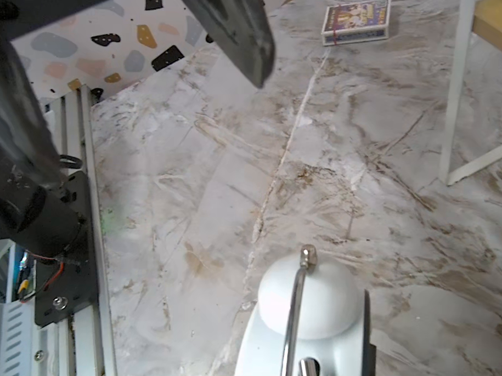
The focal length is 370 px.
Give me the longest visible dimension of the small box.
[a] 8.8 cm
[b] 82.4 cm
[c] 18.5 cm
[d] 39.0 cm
a
